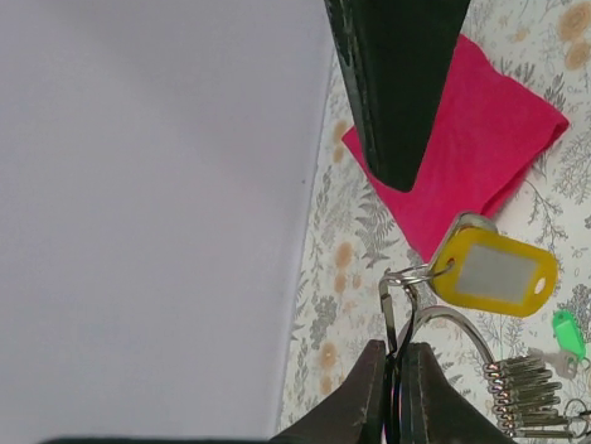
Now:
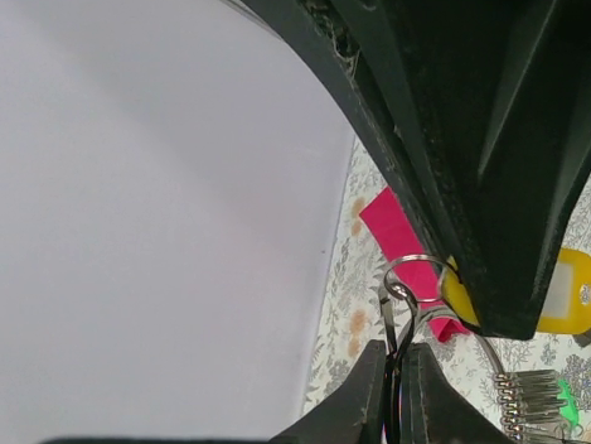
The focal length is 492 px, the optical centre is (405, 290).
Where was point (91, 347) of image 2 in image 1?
[53, 288]
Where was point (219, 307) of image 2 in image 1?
[193, 242]
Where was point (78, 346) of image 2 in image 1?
[39, 287]
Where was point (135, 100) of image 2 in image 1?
[76, 3]
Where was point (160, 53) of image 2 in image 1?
out of view
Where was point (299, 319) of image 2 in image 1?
[280, 255]
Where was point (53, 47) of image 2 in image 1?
out of view
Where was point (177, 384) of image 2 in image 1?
[152, 325]
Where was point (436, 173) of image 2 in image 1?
moved
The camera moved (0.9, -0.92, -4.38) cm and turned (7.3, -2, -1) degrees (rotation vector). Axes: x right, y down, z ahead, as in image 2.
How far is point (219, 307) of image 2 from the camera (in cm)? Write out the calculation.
Same point in image 1: (193, 242)
Lens distortion: small
With the camera's turn undone = (193, 242) rotated by (-7.3, 2, 1) degrees = (214, 302)
Shift in x = 214 - 219 = -5 px, too small to triangulate
Estimated depth ≈ 77.1 cm
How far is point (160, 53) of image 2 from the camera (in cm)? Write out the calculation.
Same point in image 1: out of view, so can't triangulate
Estimated depth ≈ 74.4 cm
